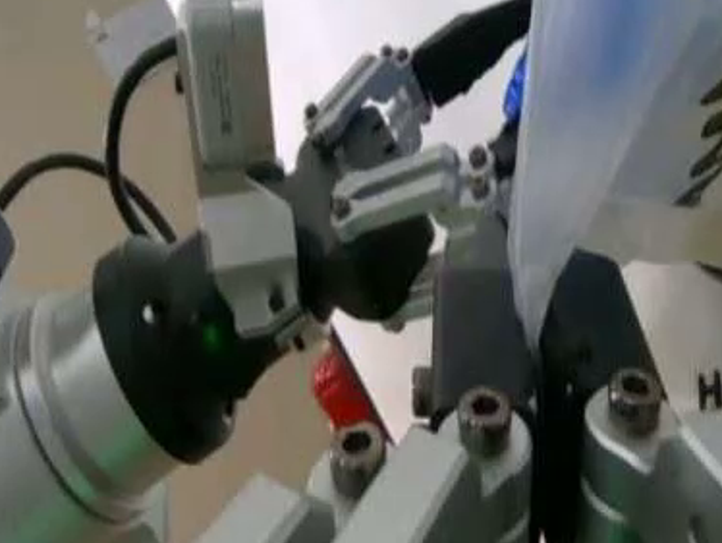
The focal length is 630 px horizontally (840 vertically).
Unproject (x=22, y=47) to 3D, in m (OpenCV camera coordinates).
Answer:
(-1.080, -0.545, 2.159)

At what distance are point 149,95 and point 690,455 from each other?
7.540 feet

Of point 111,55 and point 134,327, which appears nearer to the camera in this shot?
point 134,327

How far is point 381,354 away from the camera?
86.4 centimetres

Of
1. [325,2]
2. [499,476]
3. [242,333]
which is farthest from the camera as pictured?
[325,2]

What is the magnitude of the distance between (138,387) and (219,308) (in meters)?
0.033

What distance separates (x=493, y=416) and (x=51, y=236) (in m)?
2.256

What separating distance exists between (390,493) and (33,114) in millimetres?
2348

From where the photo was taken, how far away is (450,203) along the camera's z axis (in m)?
0.207

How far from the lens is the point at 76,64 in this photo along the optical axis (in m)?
2.191

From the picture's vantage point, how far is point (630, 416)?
0.086 metres

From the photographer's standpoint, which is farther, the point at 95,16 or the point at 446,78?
the point at 95,16

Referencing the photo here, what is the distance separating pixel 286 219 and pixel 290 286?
1.7 cm

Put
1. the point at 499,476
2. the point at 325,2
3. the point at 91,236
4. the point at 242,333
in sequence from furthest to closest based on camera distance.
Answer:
the point at 91,236 → the point at 325,2 → the point at 242,333 → the point at 499,476

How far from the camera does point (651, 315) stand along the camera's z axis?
1.099 feet

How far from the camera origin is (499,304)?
4.41 inches

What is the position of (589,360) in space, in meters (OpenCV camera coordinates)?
(0.038, 0.011, 0.100)

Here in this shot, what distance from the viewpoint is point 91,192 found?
2130 mm

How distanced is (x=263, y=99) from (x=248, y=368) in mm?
75

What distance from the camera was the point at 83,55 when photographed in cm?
219.8

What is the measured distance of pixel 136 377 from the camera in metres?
0.226

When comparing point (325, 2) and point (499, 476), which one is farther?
point (325, 2)

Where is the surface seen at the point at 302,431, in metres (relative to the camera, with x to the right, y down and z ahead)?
(-0.193, 0.412, 2.231)
